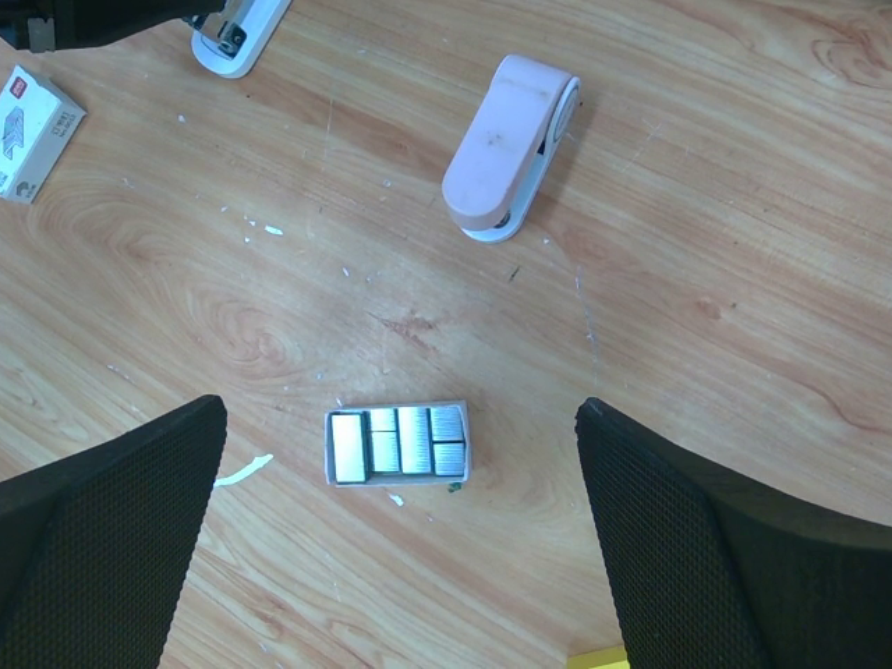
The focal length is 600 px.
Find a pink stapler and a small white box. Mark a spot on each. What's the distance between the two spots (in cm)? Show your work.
Pink stapler: at (503, 156), depth ≈ 19.7 cm
Small white box: at (35, 117), depth ≈ 27.0 cm
Difference in the image plane ≈ 20.6 cm
Depth difference = 27.0 - 19.7 = 7.3 cm
Straight-line distance = √(difference in the image plane² + depth difference²) = √(20.6² + 7.3²) = 21.9 cm
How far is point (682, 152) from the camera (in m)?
0.22
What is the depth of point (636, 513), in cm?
10.9
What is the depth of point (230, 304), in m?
0.27
